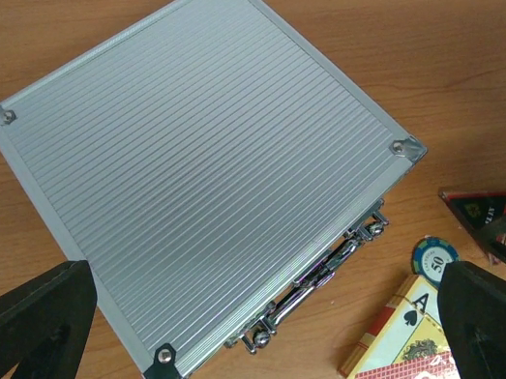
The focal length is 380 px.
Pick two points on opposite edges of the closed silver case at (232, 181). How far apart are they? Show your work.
Physical span ≈ 21.7 cm
Opposite edges: (133, 26), (306, 296)
Span in the image = √((306 - 133)² + (296 - 26)²) = 321 px
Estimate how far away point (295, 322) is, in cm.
27.7
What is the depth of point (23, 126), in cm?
23.5
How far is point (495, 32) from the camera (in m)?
0.382
